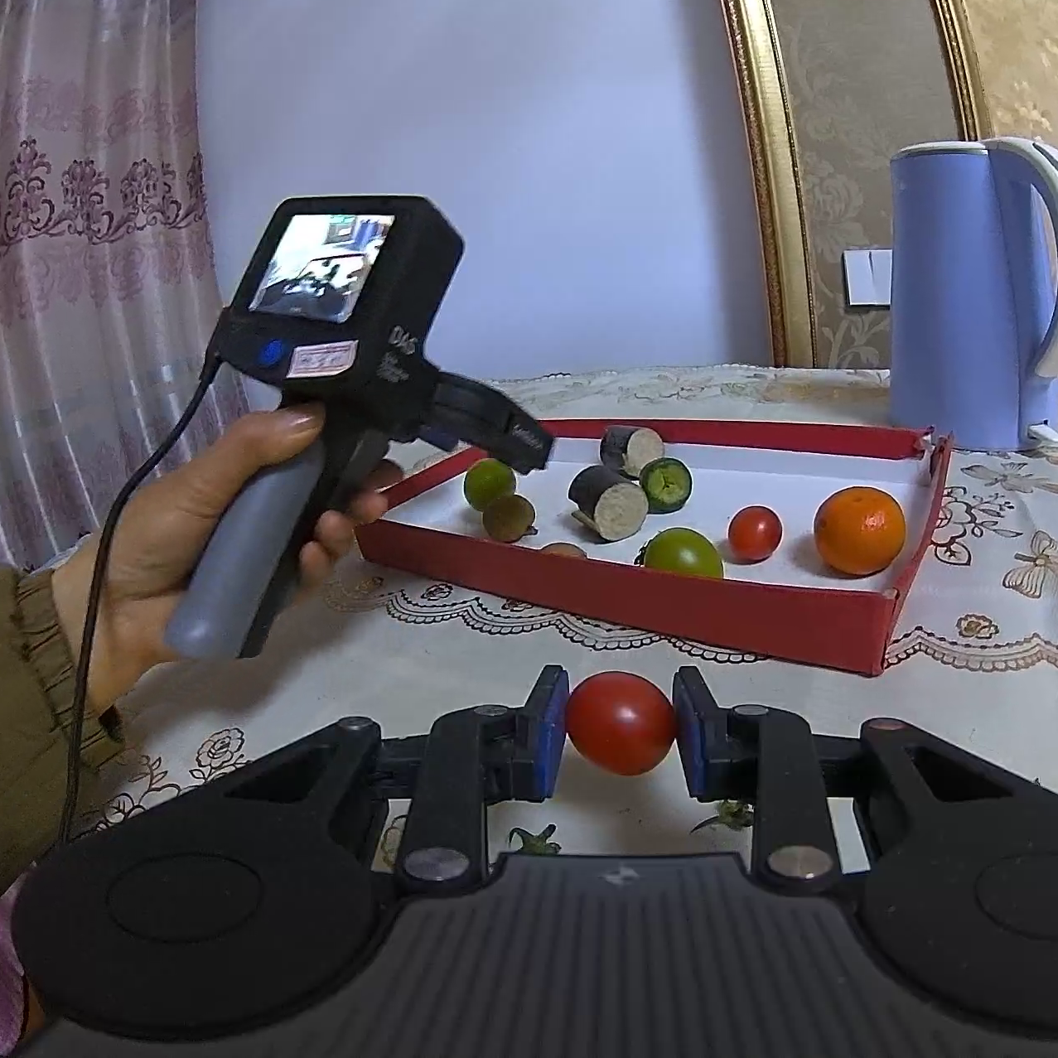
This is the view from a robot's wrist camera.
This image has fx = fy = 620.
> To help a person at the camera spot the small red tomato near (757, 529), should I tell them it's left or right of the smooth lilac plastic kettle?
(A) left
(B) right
A
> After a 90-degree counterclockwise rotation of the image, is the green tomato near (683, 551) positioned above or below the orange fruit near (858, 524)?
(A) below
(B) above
A
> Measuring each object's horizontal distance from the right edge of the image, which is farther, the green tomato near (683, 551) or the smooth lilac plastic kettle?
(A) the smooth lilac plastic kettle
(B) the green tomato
B
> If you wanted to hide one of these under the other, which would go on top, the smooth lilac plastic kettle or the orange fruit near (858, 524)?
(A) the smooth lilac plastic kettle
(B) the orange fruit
A
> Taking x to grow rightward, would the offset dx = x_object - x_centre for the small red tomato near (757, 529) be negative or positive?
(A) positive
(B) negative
A
